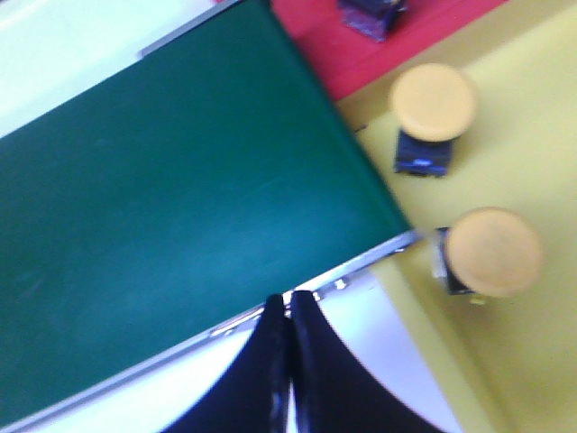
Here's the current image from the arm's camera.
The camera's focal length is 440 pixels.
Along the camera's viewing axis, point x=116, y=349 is 22 centimetres out.
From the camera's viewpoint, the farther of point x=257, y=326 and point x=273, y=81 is point x=273, y=81.
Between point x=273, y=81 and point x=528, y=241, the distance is 14 centimetres.
